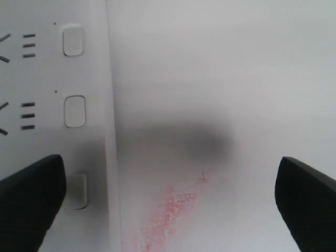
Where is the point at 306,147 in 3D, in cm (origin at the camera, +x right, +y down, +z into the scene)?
(8.5, 2.0, 16.0)

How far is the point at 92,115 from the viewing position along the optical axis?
0.141 m

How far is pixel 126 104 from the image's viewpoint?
17.0 centimetres

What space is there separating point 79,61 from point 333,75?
15.8 cm

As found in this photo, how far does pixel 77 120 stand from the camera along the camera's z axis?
0.460ft

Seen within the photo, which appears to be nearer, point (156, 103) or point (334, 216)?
point (334, 216)

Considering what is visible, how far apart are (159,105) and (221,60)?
5.1 centimetres

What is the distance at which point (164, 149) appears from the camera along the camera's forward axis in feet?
0.536

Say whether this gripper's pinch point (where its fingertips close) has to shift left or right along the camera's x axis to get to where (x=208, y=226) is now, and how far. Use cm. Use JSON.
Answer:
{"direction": "right", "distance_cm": 2.2}

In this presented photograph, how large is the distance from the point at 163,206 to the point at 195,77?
0.276ft

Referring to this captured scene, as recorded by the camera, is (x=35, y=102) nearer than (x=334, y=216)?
No

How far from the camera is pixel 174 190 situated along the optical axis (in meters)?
0.158

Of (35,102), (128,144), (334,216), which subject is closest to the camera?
(334,216)

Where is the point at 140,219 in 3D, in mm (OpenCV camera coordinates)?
(-16, 63, 155)

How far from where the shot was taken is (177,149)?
163 mm

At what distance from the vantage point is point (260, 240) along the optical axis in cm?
15.1

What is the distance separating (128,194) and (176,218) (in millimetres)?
32

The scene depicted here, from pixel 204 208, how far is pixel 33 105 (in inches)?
4.49

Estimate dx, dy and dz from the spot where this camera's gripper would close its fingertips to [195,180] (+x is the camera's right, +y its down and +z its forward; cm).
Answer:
(1.6, 0.7, 3.8)

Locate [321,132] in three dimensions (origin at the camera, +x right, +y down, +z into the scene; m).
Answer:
(0.095, 0.011, 0.161)

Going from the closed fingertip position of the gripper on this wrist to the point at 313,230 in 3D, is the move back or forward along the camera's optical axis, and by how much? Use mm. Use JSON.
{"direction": "back", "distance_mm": 26}

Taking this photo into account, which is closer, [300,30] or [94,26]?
[94,26]

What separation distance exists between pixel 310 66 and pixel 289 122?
0.040 m

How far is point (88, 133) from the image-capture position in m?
0.139

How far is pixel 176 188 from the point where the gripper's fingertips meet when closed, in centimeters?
4.0

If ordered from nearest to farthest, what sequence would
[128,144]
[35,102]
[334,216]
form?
[334,216] → [35,102] → [128,144]

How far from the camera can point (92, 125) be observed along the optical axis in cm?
14.0
